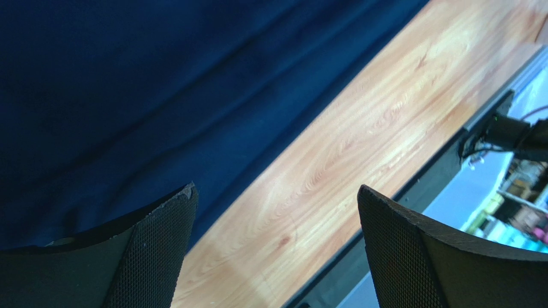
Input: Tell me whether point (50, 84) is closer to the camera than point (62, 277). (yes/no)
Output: No
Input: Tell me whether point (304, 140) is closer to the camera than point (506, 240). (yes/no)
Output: Yes
